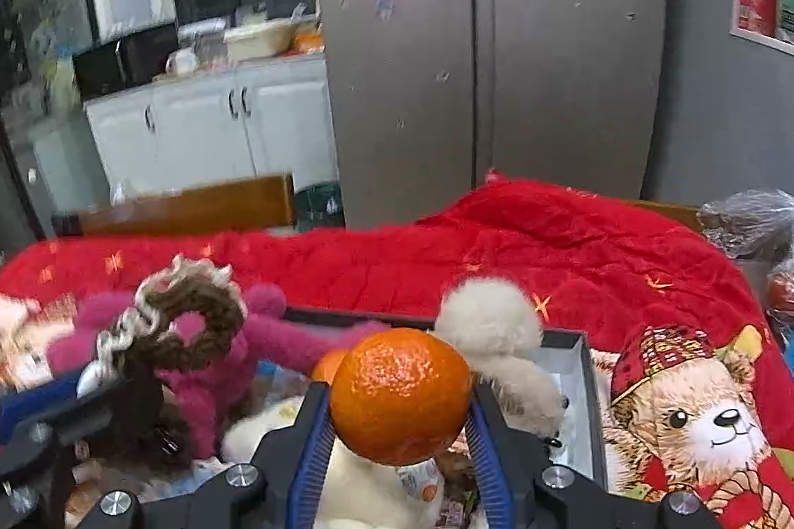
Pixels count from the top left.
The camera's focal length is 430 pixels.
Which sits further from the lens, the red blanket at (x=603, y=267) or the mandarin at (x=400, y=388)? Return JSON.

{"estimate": "red blanket"}

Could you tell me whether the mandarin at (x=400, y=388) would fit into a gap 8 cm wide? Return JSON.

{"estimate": true}

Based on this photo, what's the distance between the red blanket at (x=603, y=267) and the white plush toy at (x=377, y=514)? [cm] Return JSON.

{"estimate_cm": 28.5}

